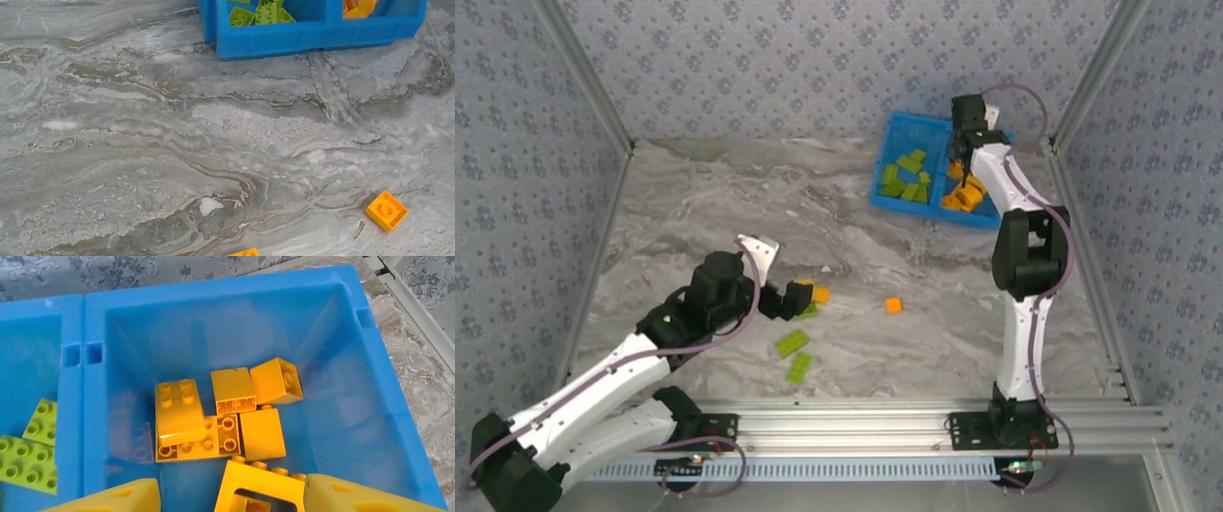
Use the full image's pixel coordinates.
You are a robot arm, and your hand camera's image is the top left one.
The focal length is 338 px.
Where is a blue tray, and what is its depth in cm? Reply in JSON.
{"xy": [302, 40], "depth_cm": 43.2}
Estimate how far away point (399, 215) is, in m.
0.34
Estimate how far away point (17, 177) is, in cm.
30.7
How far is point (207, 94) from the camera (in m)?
0.41
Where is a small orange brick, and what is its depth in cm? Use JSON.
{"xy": [387, 211], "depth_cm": 33.9}
